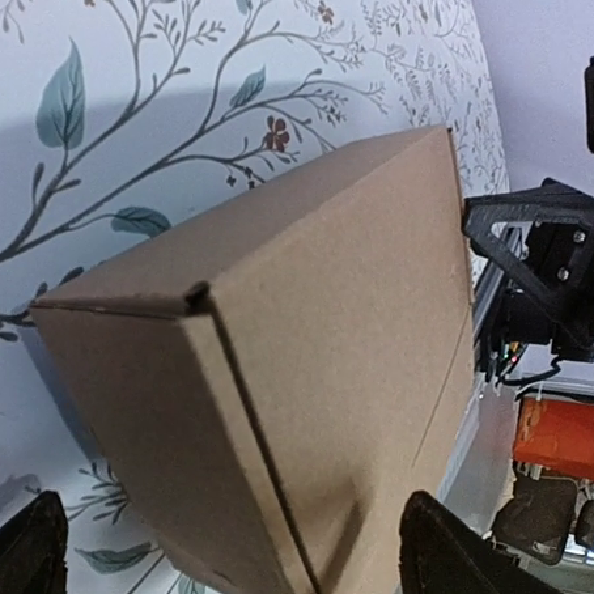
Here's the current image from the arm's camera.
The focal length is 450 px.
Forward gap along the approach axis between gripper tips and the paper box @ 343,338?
Estimated 16 millimeters.
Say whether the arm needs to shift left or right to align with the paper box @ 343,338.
Right!
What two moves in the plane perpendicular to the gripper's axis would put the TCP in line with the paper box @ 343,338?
It's 23 millimeters right and 40 millimeters up in the gripper's frame.
